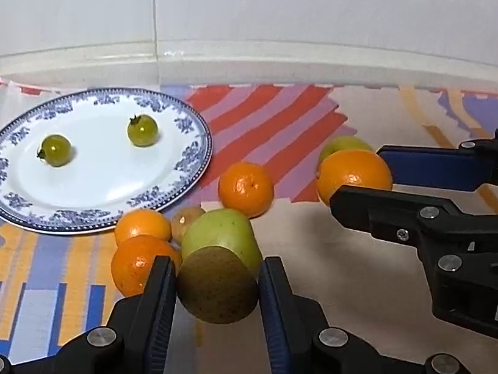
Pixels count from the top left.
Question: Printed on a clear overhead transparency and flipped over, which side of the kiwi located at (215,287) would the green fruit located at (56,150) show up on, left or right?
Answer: Right.

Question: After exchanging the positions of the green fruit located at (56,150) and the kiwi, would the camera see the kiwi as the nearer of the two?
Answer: No.

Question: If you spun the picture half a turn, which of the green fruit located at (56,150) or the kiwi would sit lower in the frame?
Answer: The green fruit.

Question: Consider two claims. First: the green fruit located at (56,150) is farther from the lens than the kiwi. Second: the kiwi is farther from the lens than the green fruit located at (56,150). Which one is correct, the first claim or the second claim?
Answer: The first claim.

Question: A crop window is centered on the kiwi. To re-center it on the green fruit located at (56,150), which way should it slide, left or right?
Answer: Left.

